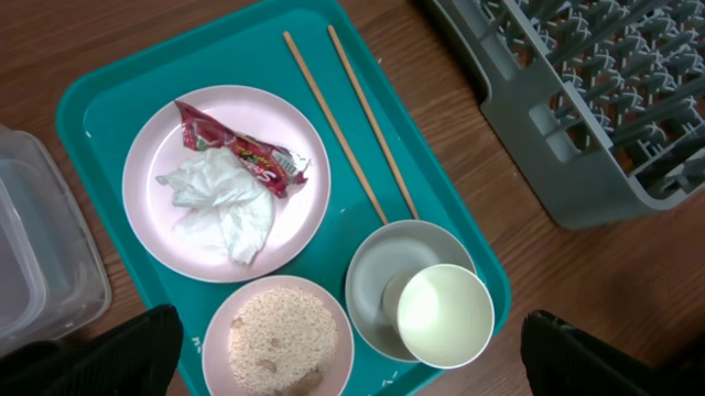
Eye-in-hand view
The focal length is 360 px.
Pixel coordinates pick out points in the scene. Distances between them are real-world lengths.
The distance separating the spot at 444,96 and the spot at 334,343 is roughly 11 inches.
Along the camera's viewing axis, the spot at 644,353 is 15 inches out.
The segment joining the spot at 305,56 and the spot at 525,132 has a length of 10 inches.
